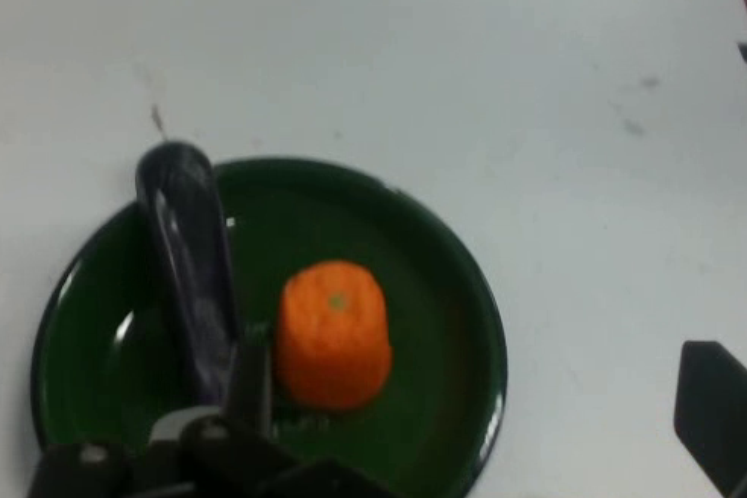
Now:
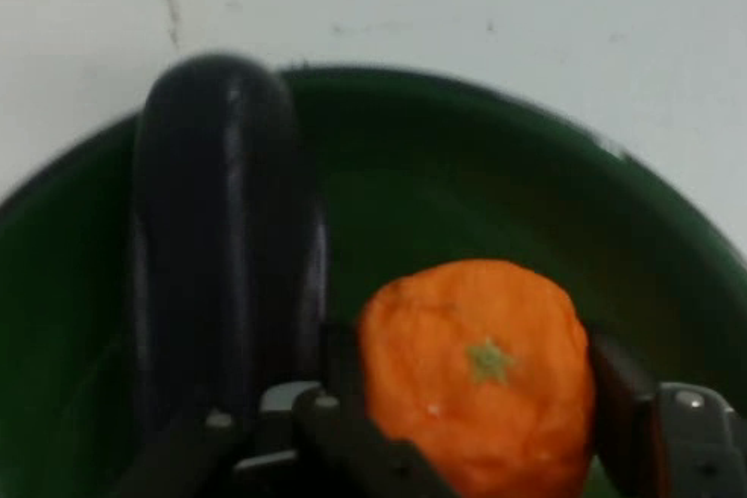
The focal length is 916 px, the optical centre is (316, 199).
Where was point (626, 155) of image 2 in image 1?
[399, 191]
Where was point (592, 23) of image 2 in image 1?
[390, 130]
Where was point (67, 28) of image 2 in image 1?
[105, 150]
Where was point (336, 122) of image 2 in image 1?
[257, 185]
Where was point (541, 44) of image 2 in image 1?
[364, 143]
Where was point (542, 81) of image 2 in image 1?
[365, 161]
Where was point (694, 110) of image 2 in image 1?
[443, 171]
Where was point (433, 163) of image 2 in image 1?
[308, 203]
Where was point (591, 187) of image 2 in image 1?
[383, 207]
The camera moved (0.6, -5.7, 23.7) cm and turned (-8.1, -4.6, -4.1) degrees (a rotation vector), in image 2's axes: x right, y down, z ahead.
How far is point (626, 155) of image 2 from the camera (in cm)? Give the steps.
Match in image 1: (399, 191)
Lens distortion: small
Without the rotation = (399, 191) rotated by (8.1, 4.6, 4.1) degrees = (480, 69)
Shift in x = 480 − 626 = -146 px
Pixels from centre = 480 − 316 = 164 px
Depth = (focal length × move right − pixels from centre × move ahead) / shift = (916 × 0.6 − 164 × 23.7) / (-146) = (549.6 − 3886.8) / (-146) = -3337.2 / (-146) = 22.9 cm
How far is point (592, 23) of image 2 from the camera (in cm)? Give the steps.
Match in image 1: (390, 130)
Lens distortion: small
Without the rotation = (390, 130) rotated by (8.1, 4.6, 4.1) degrees = (477, 5)
Shift in x = 477 − 592 = -115 px
Pixels from centre = 477 − 316 = 161 px
Depth = (focal length × move right − pixels from centre × move ahead) / shift = (916 × 0.6 − 161 × 23.7) / (-115) = (549.6 − 3815.7) / (-115) = -3266.1 / (-115) = 28.4 cm
